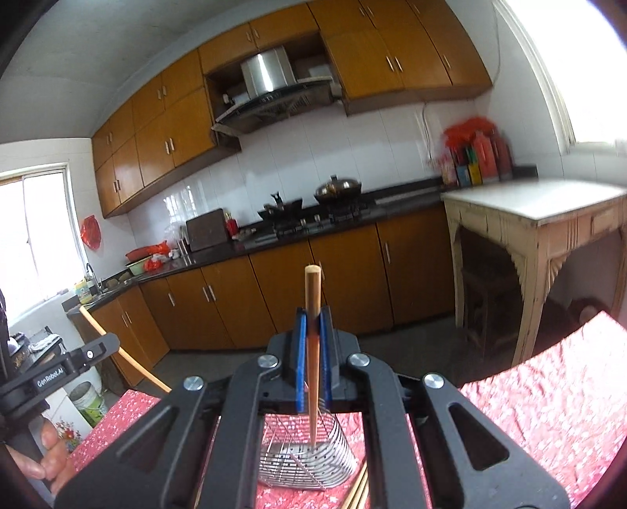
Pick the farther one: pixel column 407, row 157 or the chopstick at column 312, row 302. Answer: pixel column 407, row 157
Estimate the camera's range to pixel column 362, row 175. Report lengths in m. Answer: 1.70 meters
